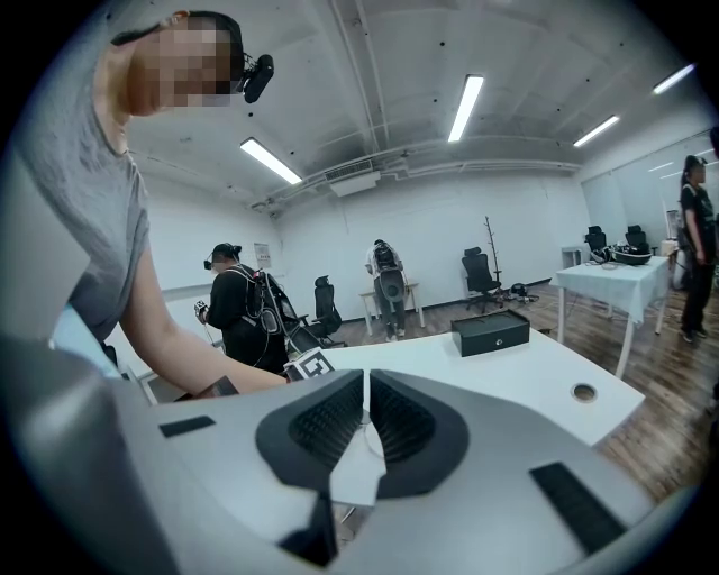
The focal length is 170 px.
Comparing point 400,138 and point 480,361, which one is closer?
point 480,361

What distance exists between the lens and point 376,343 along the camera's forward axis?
2.403 m

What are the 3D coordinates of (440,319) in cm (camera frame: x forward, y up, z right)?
(266.2, -56.3, 130.5)

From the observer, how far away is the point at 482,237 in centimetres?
290.1

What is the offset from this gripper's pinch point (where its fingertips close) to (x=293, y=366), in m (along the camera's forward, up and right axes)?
(0.164, -0.089, -0.114)

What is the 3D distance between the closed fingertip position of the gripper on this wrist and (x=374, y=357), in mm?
553

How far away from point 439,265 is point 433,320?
3.719 ft

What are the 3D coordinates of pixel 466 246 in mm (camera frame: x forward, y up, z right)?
(3000, 776, 2048)

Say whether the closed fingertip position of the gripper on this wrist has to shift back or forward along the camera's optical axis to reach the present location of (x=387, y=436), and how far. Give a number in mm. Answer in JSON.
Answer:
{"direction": "back", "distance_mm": 25}

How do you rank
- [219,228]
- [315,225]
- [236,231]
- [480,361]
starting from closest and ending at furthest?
[480,361], [219,228], [236,231], [315,225]

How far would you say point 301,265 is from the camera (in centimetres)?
364.5

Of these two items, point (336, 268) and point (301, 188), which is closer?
point (301, 188)

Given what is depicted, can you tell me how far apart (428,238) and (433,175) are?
1317mm

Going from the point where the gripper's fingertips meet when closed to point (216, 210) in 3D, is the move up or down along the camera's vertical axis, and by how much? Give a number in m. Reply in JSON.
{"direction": "up", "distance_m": 1.280}

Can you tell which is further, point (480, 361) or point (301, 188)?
point (301, 188)

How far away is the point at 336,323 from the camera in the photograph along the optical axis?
2.322 metres

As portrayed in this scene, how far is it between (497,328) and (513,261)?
11.839ft

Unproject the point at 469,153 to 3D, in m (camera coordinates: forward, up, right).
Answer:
(2.394, 2.490, 1.993)

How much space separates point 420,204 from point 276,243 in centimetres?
315.7

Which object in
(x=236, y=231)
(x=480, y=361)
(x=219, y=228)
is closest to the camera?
(x=480, y=361)

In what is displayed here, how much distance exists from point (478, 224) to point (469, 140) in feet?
5.157

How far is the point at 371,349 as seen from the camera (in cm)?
68.0

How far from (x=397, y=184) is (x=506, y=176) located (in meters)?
2.409

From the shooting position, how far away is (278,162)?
1.710 m

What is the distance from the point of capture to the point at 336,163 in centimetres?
276.9

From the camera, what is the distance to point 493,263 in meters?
2.907

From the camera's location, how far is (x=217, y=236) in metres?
2.159
